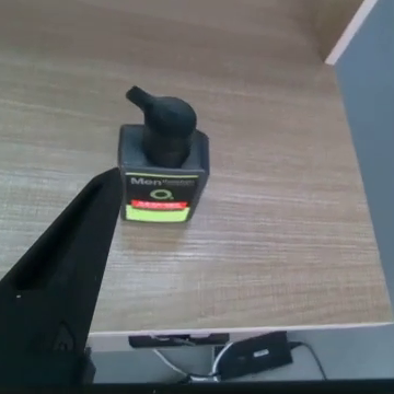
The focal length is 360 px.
The depth of the black pump bottle at <162, 164> is 24.3 cm.
Taking depth into account, the black pump bottle at <162, 164> and the spot at <6, 323> are 18.1 cm apart.
The front-to-back separation from the spot at <6, 323> back to the spot at <322, 62> is 40.5 cm.
When the spot at <349, 344> and the spot at <291, 276> are compared by camera distance, the farther is the spot at <349, 344>.
The spot at <110, 91> sits 38.3 cm from the camera.
The camera depth at the spot at <202, 207> is 34.4 cm.
The actual distance between the spot at <291, 276> and the spot at <210, 207> is close to 10.2 cm.
As far as I can tell, the spot at <210, 207> is 34.6 cm from the camera.
